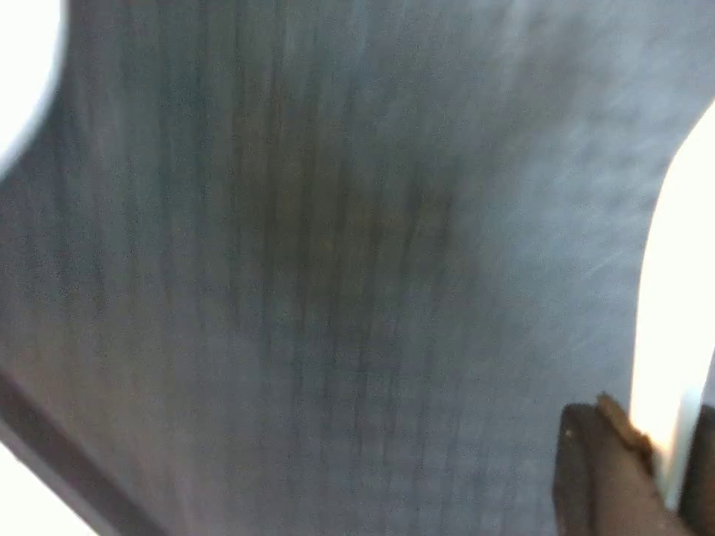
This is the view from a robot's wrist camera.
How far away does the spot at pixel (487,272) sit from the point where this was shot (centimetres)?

20.9 cm.

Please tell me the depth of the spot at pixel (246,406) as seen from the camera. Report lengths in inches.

8.9 in.

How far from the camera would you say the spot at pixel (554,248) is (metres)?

0.206 m.

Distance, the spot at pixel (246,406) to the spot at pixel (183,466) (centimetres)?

3.3 cm.

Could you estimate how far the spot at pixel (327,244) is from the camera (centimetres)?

20.8 cm.

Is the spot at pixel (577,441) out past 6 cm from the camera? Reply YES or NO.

YES.

